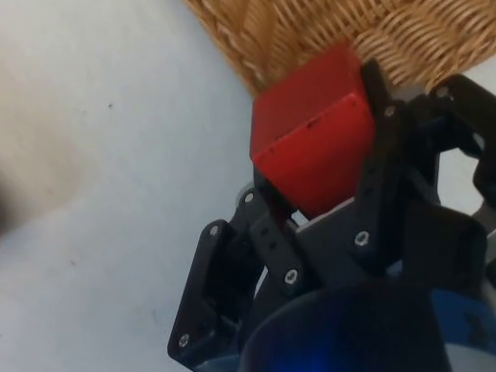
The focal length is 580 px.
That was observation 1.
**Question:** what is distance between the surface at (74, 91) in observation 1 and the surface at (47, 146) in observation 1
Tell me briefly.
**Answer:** Approximately 4.8cm.

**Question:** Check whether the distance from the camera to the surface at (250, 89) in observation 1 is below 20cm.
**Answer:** no

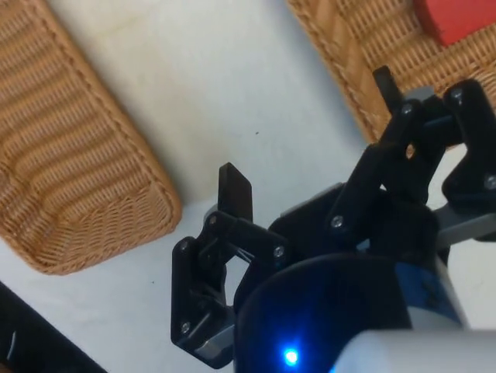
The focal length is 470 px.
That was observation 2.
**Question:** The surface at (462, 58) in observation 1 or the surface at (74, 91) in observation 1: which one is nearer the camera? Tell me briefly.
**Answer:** the surface at (462, 58) in observation 1

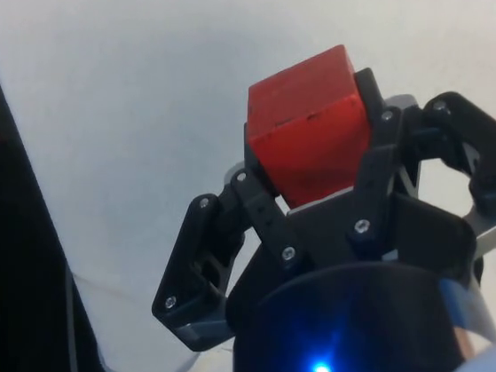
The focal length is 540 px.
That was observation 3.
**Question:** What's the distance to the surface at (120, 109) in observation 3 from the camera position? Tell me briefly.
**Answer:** Approximately 43.9cm.

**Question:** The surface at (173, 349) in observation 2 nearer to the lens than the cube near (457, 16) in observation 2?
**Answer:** no

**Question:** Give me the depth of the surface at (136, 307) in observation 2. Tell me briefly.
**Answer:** 63.4cm.

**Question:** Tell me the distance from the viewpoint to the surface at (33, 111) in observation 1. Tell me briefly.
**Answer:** I'd say 39.3cm.

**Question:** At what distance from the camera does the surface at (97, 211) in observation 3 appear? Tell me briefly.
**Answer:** 51.7cm.

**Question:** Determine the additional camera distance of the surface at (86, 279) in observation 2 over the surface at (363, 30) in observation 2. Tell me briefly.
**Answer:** It's 20.0cm deeper.

